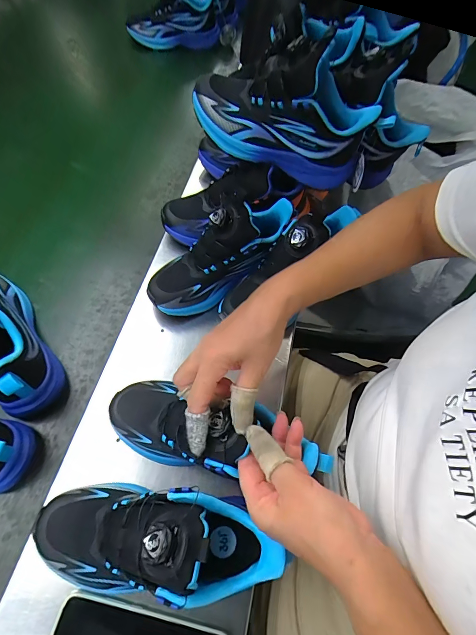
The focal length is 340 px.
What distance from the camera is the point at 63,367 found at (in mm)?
455

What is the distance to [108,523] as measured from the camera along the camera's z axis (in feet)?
0.986

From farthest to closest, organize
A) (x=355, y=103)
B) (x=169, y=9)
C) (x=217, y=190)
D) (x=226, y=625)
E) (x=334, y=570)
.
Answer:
(x=169, y=9) → (x=217, y=190) → (x=355, y=103) → (x=226, y=625) → (x=334, y=570)

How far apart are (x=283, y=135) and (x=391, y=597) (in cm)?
45.7

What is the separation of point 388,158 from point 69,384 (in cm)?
54.2

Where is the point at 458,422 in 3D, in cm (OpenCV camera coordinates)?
(13.2, 6.3, 20.1)

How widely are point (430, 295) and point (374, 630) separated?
98.4 cm

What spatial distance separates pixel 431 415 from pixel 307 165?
0.347m

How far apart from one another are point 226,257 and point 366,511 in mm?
313

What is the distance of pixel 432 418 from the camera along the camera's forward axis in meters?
0.226

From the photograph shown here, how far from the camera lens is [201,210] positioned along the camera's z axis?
514mm

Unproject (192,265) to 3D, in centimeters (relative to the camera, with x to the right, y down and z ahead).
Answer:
(-6.2, -7.0, 45.3)

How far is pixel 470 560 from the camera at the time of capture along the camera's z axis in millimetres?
184

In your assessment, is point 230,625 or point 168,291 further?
point 168,291

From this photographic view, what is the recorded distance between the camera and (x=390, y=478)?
266mm

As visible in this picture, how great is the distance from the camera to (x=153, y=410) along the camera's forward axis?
0.367m

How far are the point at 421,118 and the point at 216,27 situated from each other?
575mm

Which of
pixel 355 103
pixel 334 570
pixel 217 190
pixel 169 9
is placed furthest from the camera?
pixel 169 9

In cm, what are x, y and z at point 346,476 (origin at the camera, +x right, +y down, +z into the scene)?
(11.0, 16.0, 34.0)

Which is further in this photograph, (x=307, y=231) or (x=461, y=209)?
(x=307, y=231)

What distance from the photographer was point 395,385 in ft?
0.920

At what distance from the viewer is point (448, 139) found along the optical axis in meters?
0.974

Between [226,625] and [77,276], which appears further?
[77,276]
